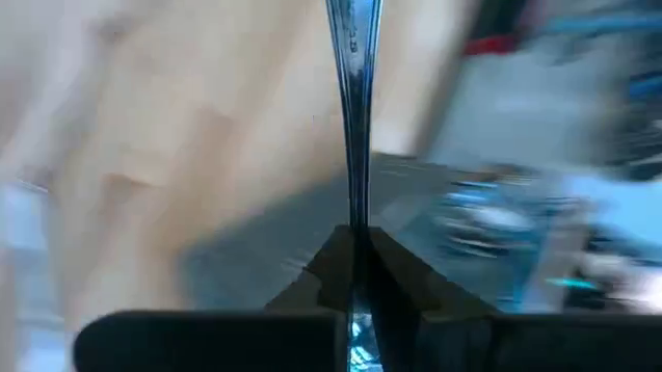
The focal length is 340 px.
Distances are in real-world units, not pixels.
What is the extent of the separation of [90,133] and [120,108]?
0.089 ft

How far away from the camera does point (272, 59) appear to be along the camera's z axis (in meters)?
0.331

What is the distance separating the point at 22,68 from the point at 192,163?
12.9 centimetres

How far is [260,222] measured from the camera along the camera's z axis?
14.05 inches

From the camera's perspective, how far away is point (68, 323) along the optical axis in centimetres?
26.6

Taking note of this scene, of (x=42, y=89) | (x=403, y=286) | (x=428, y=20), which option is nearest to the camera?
(x=403, y=286)

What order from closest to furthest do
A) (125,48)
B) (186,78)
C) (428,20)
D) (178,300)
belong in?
(125,48)
(186,78)
(178,300)
(428,20)

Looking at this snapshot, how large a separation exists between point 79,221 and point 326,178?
0.847 ft

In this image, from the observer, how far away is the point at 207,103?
11.70 inches

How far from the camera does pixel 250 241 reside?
13.05 inches

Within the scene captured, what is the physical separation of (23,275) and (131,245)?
0.227 ft

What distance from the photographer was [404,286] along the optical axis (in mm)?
67

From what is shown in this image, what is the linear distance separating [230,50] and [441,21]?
360 millimetres

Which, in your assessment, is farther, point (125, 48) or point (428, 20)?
point (428, 20)

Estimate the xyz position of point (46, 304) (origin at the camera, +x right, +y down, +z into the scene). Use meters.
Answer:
(-0.216, 0.090, 0.252)

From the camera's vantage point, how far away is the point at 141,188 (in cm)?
27.8

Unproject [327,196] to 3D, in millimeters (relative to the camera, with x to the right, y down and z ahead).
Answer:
(-4, 13, 402)

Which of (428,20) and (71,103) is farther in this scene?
(428,20)

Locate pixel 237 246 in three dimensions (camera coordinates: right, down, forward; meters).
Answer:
(-0.091, 0.059, 0.326)

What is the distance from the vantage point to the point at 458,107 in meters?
0.607

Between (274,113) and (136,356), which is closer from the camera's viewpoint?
(136,356)

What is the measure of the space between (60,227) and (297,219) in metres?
0.202

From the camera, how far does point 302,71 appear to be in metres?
0.360
